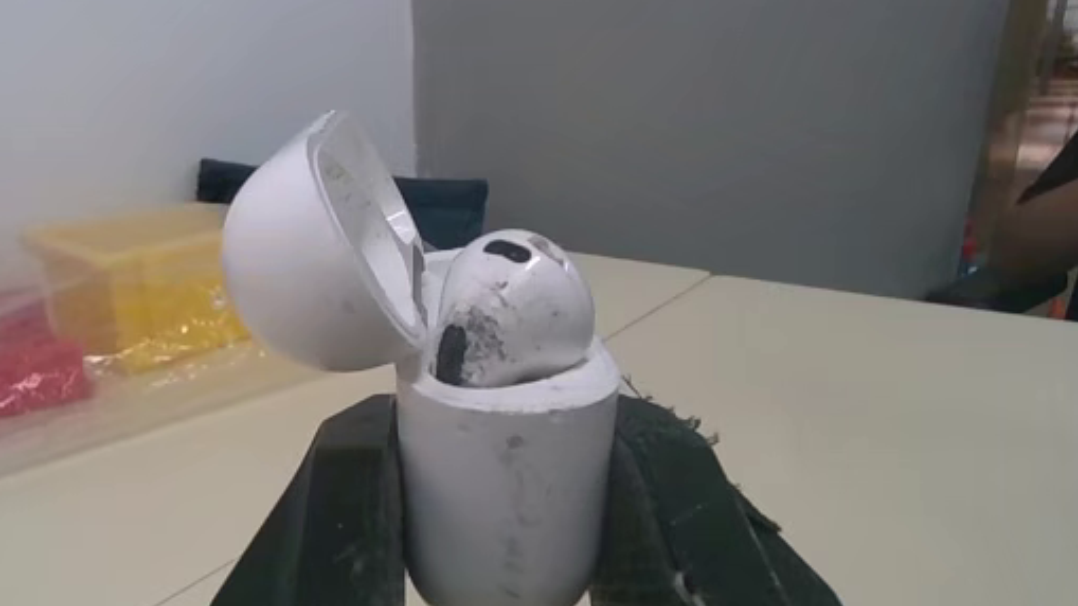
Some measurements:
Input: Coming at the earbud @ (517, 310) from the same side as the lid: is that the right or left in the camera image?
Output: Left.
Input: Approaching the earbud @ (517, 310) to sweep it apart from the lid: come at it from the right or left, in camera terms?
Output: Left.
